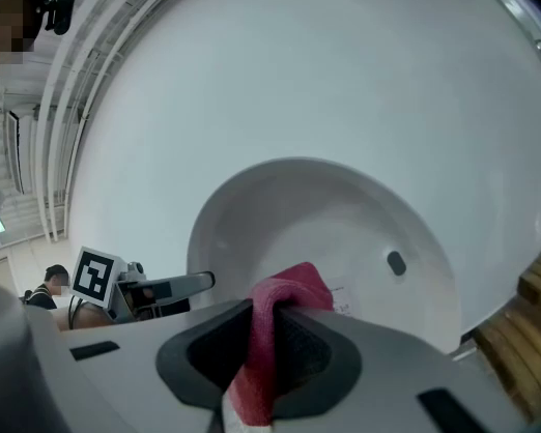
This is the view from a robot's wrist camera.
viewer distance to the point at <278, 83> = 0.42 m
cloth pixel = <262, 324>
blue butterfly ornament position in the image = not in this picture
